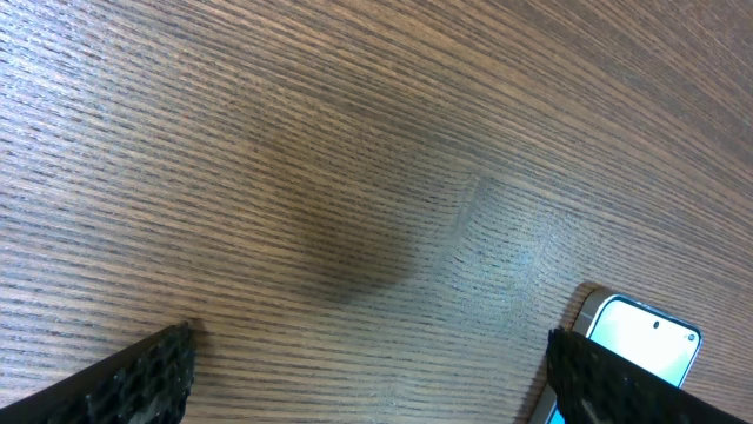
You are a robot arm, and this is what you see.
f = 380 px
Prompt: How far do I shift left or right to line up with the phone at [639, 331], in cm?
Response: Right 10.8 cm.

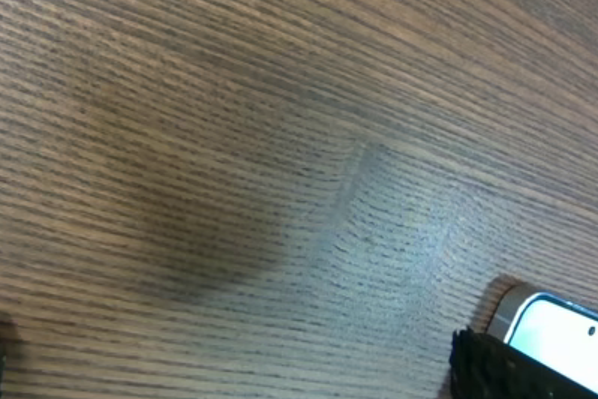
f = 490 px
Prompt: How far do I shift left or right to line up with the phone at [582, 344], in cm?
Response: Right 11.4 cm.

